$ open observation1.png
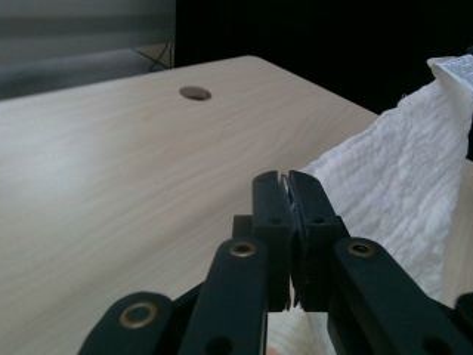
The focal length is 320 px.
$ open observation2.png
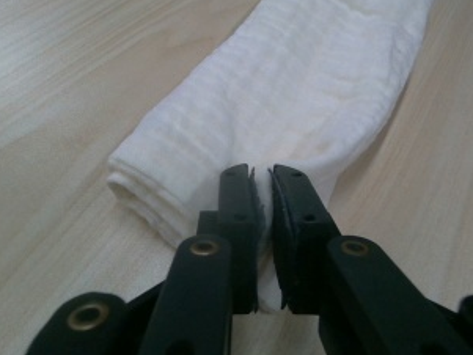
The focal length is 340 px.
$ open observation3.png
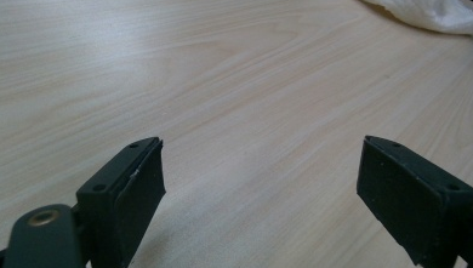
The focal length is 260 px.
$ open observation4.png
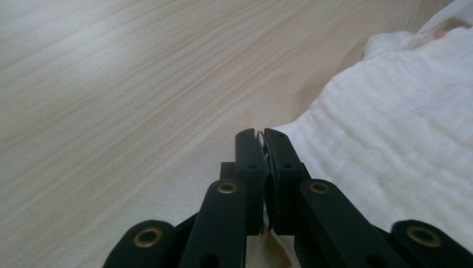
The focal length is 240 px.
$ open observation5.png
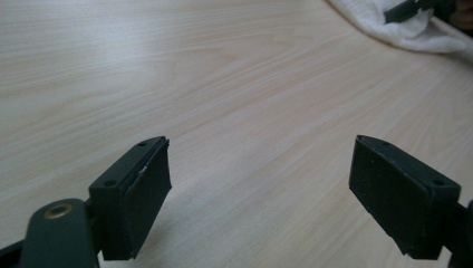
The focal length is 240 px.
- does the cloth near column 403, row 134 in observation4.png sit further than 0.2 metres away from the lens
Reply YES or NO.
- NO.
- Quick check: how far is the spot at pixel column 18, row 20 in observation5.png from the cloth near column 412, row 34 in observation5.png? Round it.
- I get 0.44 metres.
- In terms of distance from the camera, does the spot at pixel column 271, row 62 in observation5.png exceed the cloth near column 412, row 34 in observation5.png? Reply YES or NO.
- NO.
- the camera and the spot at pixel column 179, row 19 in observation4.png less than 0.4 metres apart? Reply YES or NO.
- YES.
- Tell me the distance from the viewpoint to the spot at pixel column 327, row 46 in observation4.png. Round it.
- About 0.17 metres from the camera.
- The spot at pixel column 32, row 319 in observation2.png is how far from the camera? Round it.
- Somewhere near 0.10 metres.
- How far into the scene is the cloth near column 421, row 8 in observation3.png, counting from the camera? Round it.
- 0.33 metres or so.
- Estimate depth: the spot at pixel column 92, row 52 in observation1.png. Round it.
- The spot at pixel column 92, row 52 in observation1.png sits about 1.54 metres away.
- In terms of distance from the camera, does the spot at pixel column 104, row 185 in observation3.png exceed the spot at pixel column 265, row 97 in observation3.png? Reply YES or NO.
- NO.
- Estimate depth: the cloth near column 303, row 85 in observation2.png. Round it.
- I'd estimate 0.14 metres.
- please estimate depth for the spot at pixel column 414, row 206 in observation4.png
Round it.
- That's 0.09 metres.
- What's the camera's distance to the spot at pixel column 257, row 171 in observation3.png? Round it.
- It's 0.16 metres away.
